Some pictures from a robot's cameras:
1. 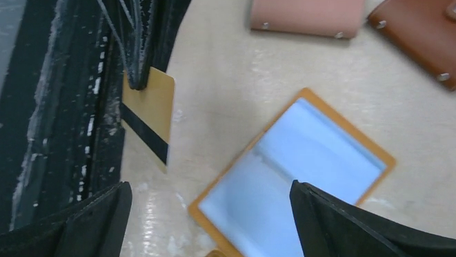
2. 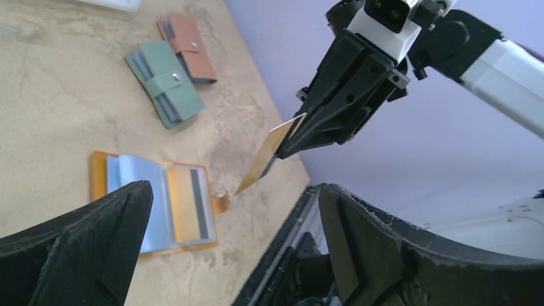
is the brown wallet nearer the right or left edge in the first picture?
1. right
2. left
1. right
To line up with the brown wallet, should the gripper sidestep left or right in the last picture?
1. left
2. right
1. left
